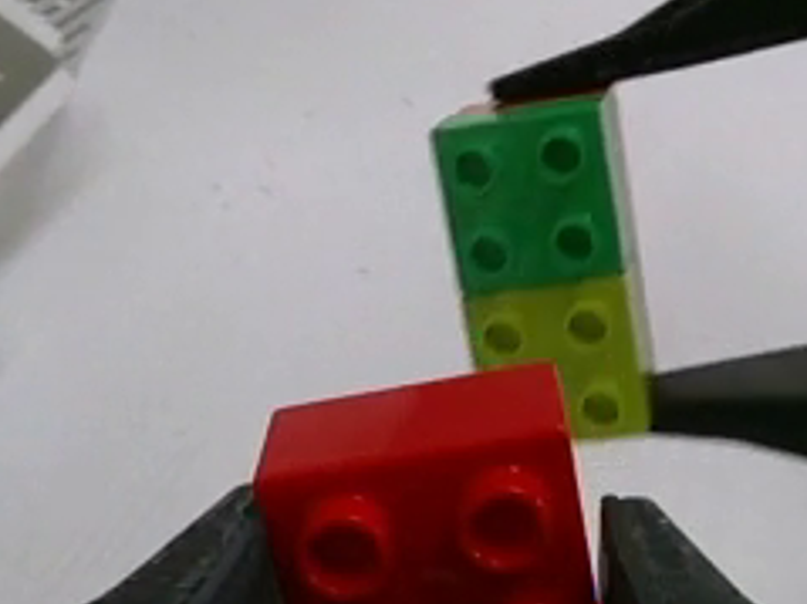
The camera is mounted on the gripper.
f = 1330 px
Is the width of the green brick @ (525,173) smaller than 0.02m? No
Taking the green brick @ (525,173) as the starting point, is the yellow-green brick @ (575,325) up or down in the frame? Down
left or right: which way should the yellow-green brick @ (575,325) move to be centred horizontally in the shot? Left
